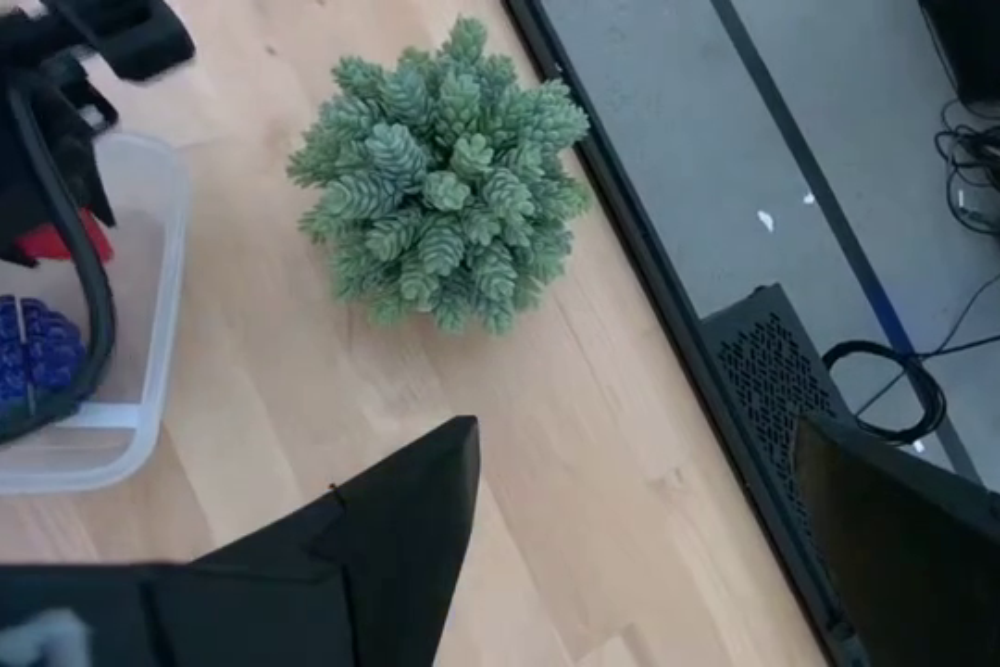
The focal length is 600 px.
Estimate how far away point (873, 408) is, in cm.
155.7
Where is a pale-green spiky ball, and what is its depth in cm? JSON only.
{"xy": [449, 204], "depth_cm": 25.9}
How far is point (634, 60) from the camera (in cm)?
155.0
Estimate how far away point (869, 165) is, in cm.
176.5
